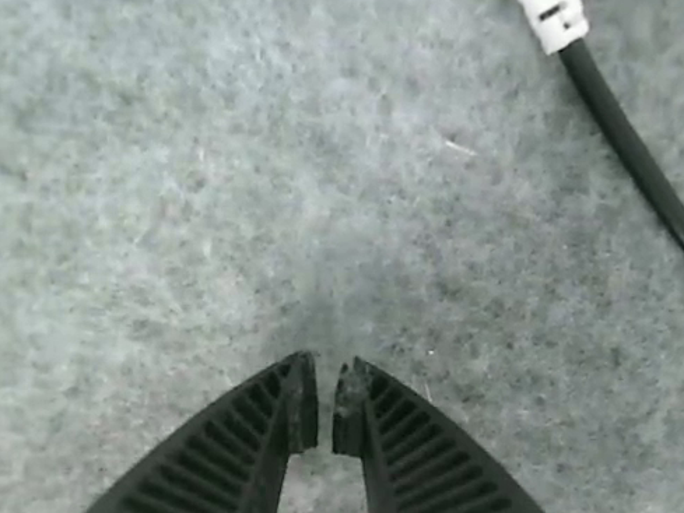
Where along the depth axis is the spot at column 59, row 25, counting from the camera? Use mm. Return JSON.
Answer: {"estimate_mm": 116}
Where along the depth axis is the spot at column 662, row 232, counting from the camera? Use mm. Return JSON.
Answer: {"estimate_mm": 135}
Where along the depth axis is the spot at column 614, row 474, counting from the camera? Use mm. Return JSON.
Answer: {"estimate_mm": 139}
